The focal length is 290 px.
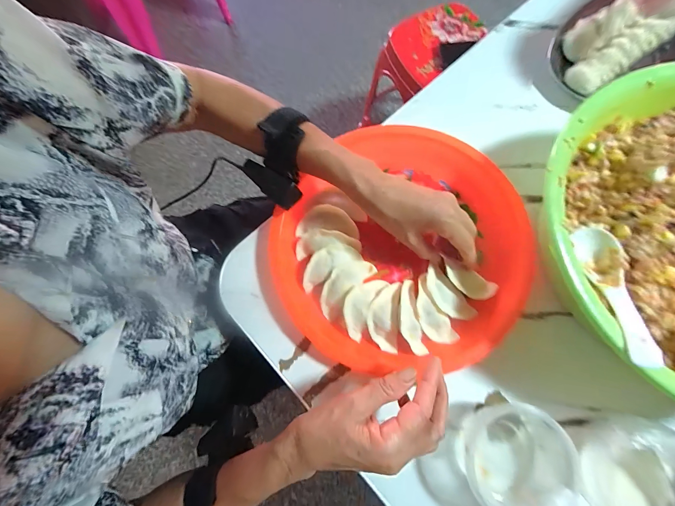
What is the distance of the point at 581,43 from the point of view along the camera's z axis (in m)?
0.39

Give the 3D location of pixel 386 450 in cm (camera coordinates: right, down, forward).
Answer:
(3.7, 14.9, 21.8)

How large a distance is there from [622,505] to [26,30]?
2.002ft

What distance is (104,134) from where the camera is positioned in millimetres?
225

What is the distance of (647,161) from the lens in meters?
0.30

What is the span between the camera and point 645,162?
303 mm

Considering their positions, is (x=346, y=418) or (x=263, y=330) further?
(x=263, y=330)

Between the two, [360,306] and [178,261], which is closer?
[178,261]

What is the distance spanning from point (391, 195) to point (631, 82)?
274mm

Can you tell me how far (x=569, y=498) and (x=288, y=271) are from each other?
364mm

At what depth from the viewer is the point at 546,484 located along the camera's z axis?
28.8 centimetres

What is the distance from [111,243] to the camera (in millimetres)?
209

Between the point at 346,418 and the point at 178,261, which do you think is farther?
the point at 178,261

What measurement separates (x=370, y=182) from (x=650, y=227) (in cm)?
27.5

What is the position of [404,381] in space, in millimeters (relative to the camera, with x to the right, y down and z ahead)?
(58, 110, 248)

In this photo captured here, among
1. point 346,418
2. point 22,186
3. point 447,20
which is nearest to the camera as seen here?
point 22,186

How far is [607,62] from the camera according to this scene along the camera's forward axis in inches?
15.21

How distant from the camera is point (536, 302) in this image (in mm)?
347

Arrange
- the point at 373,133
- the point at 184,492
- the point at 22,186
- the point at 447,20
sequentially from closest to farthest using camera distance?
the point at 22,186 < the point at 184,492 < the point at 373,133 < the point at 447,20

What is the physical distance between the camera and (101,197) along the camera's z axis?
0.690ft

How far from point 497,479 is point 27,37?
1.709ft

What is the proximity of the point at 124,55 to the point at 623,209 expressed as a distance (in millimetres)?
482

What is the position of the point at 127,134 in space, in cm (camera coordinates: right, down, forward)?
(-17.0, -9.6, 23.2)
